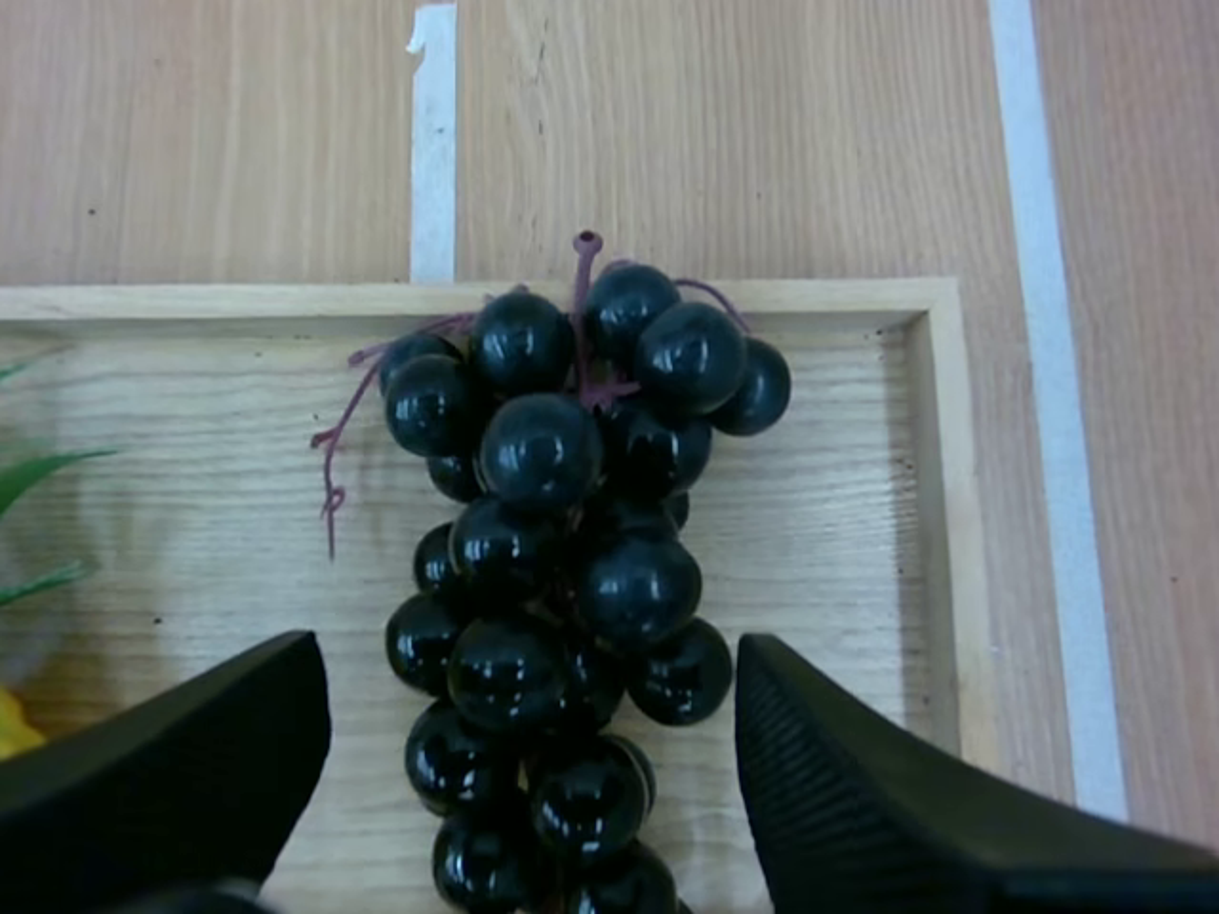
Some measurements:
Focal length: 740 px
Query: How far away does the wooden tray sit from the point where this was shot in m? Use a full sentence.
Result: From where the picture was taken, the wooden tray is about 0.18 m away.
